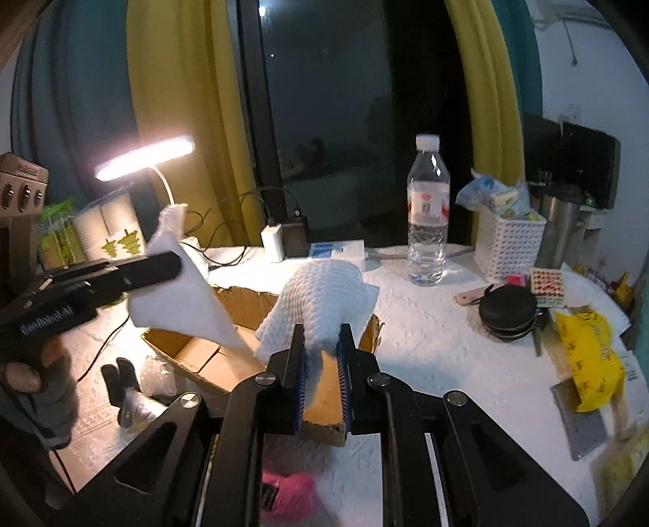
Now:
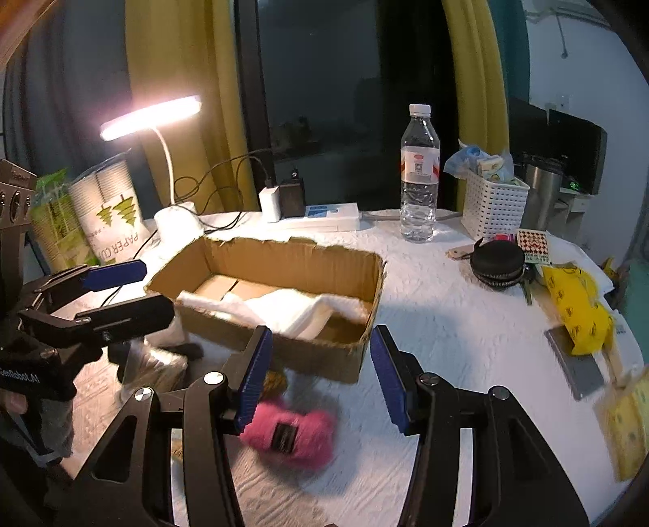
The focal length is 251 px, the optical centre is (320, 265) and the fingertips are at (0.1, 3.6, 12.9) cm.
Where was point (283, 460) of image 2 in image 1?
[264, 514]
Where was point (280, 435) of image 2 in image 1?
[262, 493]
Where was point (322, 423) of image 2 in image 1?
[303, 485]
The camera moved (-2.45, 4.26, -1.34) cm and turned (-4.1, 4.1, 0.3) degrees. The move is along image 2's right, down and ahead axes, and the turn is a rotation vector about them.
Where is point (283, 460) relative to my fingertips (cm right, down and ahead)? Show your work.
Match in image 1: (264, 514)
Lens distortion: too large to triangulate
Depth ≈ 13.9 cm
Right of the camera ≈ -2.7 cm
Down from the camera ≈ 14.1 cm
Offset = (right, down, depth) - fingertips = (-2.7, 14.1, 13.9) - (0.1, 3.6, 12.9) = (-2.8, 10.5, 1.0) cm
If I closed now, would that point be between the fingertips? no
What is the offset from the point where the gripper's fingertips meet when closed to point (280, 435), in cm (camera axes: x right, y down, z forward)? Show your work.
Match in image 1: (262, 493)
Lens distortion: too large to triangulate
Depth ≈ 14.9 cm
Right of the camera ≈ -2.9 cm
Down from the camera ≈ 12.4 cm
Offset = (right, down, depth) - fingertips = (-2.9, 12.4, 14.9) - (0.1, 3.6, 12.9) = (-3.0, 8.8, 2.0) cm
If I closed now, would that point be between the fingertips? no
